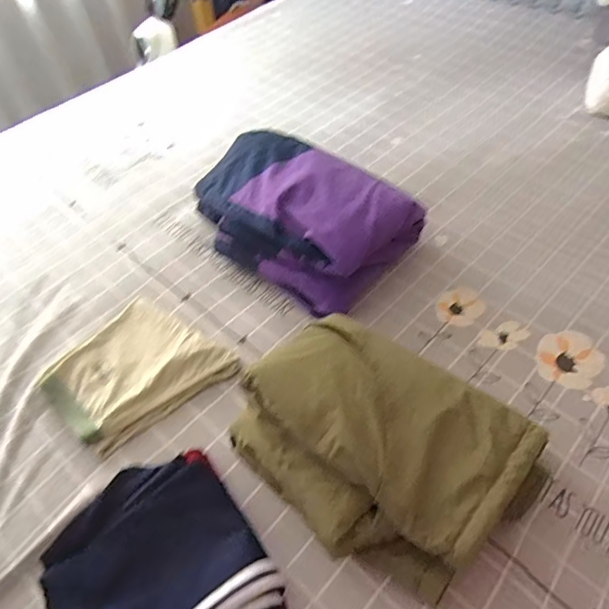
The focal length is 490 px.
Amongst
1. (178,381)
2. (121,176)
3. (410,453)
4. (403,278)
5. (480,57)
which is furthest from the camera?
(480,57)

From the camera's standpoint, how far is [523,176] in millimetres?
1037

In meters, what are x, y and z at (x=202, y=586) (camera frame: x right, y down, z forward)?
(-0.108, 0.296, 0.518)

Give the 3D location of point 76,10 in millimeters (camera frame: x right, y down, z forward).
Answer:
(-921, -1187, 1992)

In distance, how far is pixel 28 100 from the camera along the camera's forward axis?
201.0cm

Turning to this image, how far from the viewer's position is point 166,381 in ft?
2.469

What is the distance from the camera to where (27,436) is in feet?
2.385

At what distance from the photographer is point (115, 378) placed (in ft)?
2.497

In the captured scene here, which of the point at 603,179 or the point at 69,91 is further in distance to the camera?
the point at 69,91

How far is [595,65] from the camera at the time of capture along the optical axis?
1103mm

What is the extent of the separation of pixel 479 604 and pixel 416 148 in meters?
0.902

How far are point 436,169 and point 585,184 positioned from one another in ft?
0.989

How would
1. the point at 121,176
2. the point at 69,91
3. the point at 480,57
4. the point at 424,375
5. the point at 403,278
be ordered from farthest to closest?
the point at 69,91, the point at 480,57, the point at 121,176, the point at 403,278, the point at 424,375

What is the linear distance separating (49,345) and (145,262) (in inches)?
8.91

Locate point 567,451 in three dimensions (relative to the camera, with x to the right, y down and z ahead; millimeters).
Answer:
(350, 196, 657)

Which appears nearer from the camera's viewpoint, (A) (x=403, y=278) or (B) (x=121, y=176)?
(A) (x=403, y=278)

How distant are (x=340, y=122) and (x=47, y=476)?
1013 mm

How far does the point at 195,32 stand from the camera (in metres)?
1.969

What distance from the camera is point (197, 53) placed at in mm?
1589

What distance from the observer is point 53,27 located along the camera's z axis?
1.975 meters

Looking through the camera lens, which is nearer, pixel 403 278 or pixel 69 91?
pixel 403 278

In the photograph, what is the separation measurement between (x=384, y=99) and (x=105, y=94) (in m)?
0.909

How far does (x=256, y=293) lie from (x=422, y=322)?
291mm
